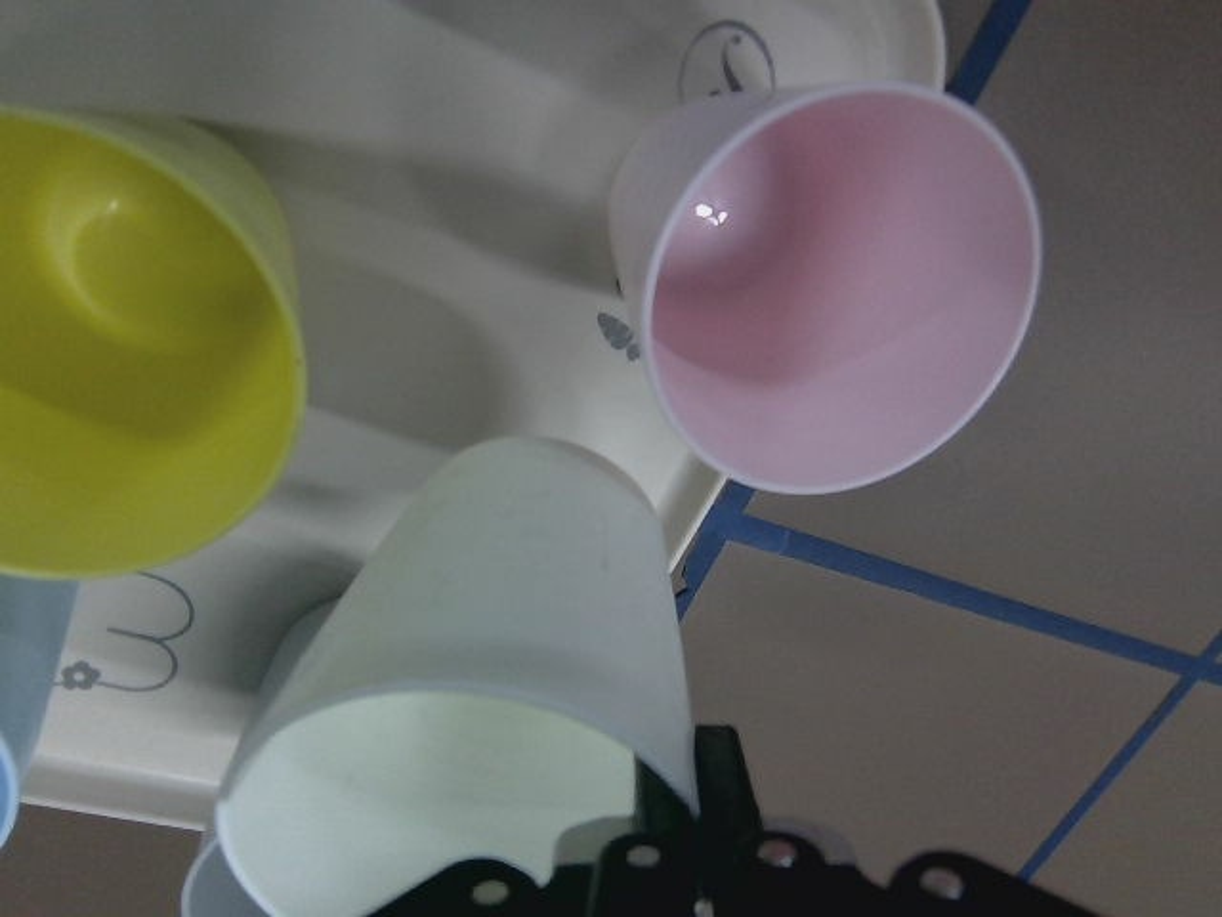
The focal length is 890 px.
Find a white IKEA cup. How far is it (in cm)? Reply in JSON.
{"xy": [503, 736], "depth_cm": 19.2}
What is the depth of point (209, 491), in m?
0.16
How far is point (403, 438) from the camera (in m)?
0.24
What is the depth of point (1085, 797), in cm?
38.7
